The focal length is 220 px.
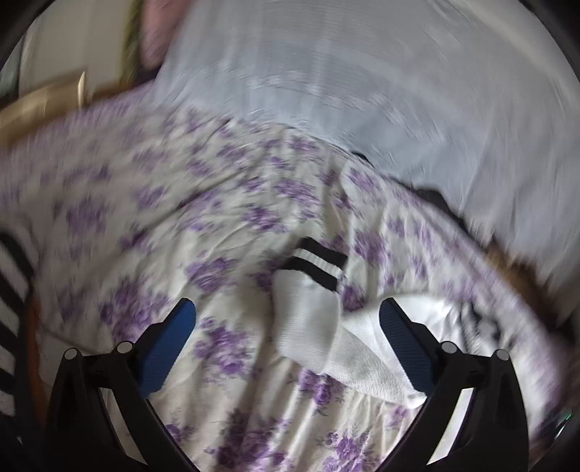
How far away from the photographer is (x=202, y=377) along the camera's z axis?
143 millimetres

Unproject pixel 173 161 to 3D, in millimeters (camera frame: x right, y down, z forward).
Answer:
(-192, -129, 325)

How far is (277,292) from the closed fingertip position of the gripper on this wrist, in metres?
0.08

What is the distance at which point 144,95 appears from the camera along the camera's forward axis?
1.565 feet

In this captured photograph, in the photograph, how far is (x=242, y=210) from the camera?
288 mm

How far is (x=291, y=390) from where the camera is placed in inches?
5.87

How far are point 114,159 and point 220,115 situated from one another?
30.8cm

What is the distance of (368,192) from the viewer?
38.8 centimetres

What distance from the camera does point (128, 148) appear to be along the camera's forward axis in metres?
0.31

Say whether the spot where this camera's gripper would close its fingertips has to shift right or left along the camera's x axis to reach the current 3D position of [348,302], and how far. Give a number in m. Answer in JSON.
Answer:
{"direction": "right", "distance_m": 0.067}

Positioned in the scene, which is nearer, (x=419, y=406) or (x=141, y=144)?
(x=419, y=406)

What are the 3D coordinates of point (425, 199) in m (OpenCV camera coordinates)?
(0.372, -0.105, 0.514)

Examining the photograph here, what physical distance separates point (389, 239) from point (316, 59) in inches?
17.95

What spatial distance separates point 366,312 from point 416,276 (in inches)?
5.43

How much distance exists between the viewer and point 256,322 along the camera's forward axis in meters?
0.19

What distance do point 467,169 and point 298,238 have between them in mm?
509

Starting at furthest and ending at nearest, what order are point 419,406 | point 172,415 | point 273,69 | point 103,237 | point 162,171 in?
point 273,69
point 162,171
point 103,237
point 419,406
point 172,415

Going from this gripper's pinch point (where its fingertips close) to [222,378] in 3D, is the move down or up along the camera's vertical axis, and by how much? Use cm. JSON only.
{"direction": "down", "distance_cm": 7.7}

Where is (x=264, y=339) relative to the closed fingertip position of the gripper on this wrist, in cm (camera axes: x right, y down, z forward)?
(-1.9, 5.3, 5.0)

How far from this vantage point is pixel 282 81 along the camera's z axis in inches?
18.66

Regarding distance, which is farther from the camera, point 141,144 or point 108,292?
point 141,144

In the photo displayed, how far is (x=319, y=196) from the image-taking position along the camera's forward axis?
358 mm

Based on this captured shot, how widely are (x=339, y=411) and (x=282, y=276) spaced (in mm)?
139

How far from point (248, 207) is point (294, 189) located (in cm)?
9.7

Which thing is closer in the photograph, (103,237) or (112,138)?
(103,237)

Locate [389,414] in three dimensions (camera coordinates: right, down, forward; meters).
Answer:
(0.097, 0.165, 0.145)

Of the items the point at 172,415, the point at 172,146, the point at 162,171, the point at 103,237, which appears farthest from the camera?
the point at 172,146
